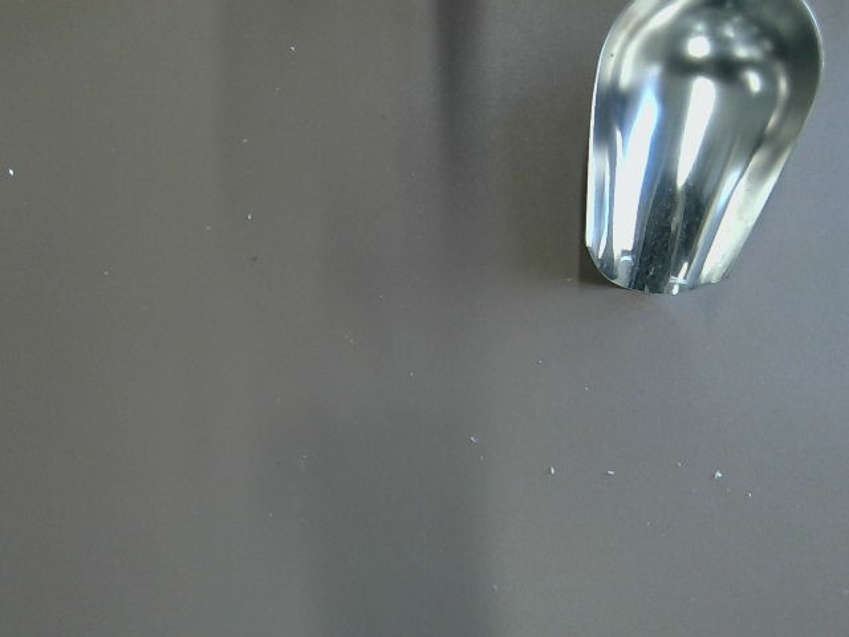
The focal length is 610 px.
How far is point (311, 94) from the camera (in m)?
0.335
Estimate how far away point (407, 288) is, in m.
0.324
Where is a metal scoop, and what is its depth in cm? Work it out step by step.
Position in the image: (706, 82)
Endpoints: (591, 137), (790, 150)
Span in pixels = √((790 - 591)² + (150 - 137)²) = 199 px
Actual span ≈ 9.0 cm
Depth = focal length · actual span / span in pixels = 610 · 9.0 / 199 = 27.6 cm
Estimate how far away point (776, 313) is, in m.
0.305
